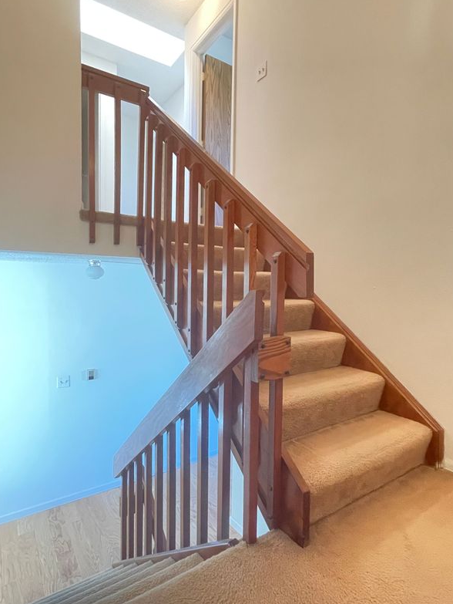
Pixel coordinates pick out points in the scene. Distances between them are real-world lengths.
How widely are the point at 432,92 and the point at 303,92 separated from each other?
92cm

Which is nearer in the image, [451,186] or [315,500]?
[315,500]

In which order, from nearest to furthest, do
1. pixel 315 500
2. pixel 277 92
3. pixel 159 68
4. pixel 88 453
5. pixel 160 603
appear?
1. pixel 160 603
2. pixel 315 500
3. pixel 277 92
4. pixel 88 453
5. pixel 159 68

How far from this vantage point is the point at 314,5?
7.00 ft

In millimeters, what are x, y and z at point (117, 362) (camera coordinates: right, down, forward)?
(-1159, 640, 3502)

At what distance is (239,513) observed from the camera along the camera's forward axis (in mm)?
2471

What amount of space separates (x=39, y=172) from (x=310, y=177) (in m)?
1.63

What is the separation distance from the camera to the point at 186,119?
3.50 meters

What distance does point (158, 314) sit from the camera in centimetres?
376

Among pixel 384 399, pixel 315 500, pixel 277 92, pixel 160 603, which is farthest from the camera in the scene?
pixel 277 92

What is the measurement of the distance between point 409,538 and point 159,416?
1039mm

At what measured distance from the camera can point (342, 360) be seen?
195 centimetres

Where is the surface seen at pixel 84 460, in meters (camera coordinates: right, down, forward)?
(-1.44, 1.60, 3.32)

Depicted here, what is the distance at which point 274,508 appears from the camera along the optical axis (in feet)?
3.66

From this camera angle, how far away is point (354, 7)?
1893mm

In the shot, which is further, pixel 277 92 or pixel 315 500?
pixel 277 92

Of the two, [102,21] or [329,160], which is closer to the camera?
[329,160]

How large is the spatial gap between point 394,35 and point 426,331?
1528mm

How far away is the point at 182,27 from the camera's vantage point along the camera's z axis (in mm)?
3499

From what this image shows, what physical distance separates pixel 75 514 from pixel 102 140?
3.85m

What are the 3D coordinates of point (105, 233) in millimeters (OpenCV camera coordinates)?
(-717, -407, 1961)

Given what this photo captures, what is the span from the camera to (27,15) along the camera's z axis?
66.9 inches

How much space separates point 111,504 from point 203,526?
2.43m
